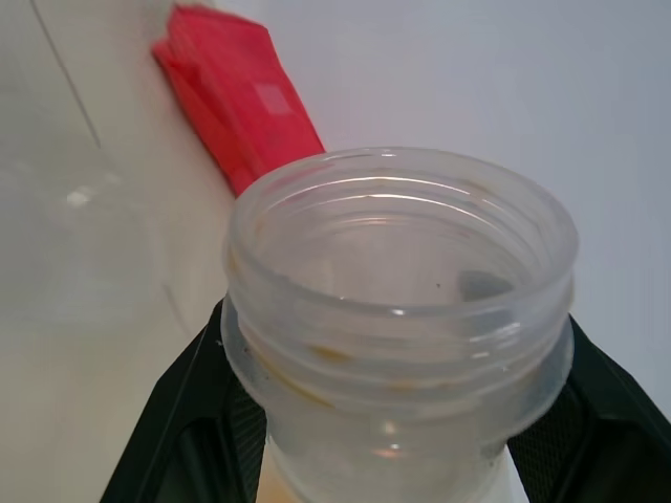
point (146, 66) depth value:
0.449 m
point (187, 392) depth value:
0.062 m
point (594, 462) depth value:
0.061 m
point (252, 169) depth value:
0.493 m
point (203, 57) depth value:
0.444 m
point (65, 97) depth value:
0.333 m
